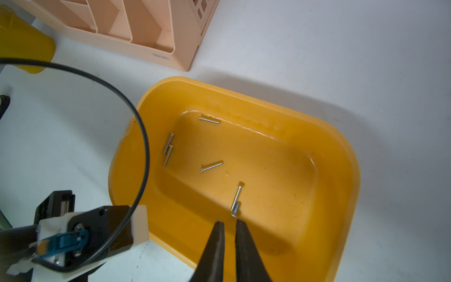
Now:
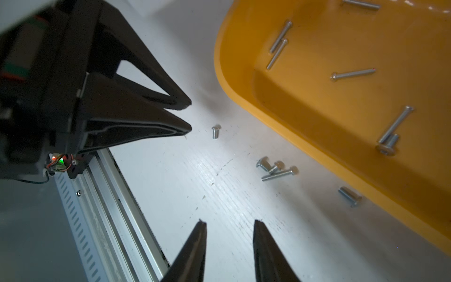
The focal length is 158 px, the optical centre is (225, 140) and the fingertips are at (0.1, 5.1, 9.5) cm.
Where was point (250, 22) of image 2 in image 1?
[136, 150]
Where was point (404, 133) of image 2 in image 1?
[242, 200]
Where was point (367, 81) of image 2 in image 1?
[220, 169]
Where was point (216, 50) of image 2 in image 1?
[109, 180]
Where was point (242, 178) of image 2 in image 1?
[159, 255]
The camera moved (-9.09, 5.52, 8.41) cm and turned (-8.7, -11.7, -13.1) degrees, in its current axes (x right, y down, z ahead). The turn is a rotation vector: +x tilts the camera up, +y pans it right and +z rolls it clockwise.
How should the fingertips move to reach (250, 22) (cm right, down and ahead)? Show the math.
Same point in image 1: (136, 150)
Lens distortion: small, but non-square pixels can throw off triangulation
Depth by eye: about 14.4 cm
Right of the camera: about 2.3 cm
Down from the camera: about -10.0 cm
From the fingertips = (right, down, depth) - fingertips = (2.3, -10.0, 14.4) - (0.1, 5.1, 9.5) = (2.2, -15.1, 4.9) cm
Between the fingers? no
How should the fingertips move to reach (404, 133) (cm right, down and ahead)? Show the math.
Same point in image 1: (242, 200)
Lens distortion: small
Without the rotation = (242, 200) rotated by (8.7, 11.7, 13.1) degrees = (263, 181)
Parallax in x = 263 - 404 = -141 px
Pixels from centre = 263 - 225 = 38 px
Depth = (focal length * move right - pixels from centre * move ahead) / parallax = (158 * (-9.09) - 38 * 8.41) / (-141) = (-1436.22 - 319.58) / (-141) = -1755.8 / (-141) = 12.5 cm
Right of the camera = (x - centre x) * depth / focal length = (404 - 225) * 12.5 / 158 = 14.2 cm
Down from the camera = (y - centre y) * depth / focal length = (133 - 140) * 12.5 / 158 = -0.6 cm
From the fingertips = (right, down, depth) - fingertips = (14.2, -0.6, 12.5) - (0.1, 5.1, 9.5) = (14.1, -5.7, 3.0) cm
Between the fingers? no
